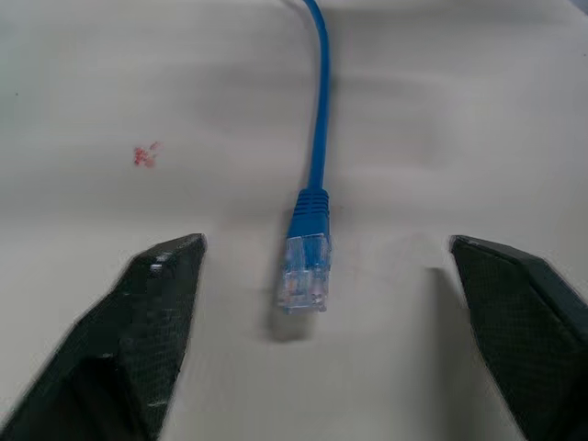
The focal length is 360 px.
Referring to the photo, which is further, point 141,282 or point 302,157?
point 302,157

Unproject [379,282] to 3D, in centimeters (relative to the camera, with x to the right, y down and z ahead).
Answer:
(2.4, 1.7, 10.2)

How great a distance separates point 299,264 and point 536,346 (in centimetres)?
5.2

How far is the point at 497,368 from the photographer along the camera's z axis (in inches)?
3.04

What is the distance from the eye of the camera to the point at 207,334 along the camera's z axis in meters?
0.093

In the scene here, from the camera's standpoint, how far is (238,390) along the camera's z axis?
8.6cm

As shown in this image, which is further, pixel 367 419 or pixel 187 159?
pixel 187 159

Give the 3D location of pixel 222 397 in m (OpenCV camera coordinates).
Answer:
(-0.017, 0.042, 0.085)

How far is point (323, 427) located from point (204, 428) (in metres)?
0.027

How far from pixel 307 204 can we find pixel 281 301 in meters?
0.029

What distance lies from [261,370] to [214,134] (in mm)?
84

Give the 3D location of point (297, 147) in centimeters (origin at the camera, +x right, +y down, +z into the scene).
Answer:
(0.1, -2.6, 12.8)

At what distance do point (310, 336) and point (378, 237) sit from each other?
36 millimetres

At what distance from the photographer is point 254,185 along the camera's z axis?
0.119 metres

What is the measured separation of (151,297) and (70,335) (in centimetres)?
1.4

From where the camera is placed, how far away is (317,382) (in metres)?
0.088

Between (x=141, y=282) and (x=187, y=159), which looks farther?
(x=187, y=159)

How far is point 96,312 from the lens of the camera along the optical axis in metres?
0.063

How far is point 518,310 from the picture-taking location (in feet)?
0.229

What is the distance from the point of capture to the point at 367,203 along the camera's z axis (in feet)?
0.377

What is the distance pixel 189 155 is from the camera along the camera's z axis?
12.6 cm
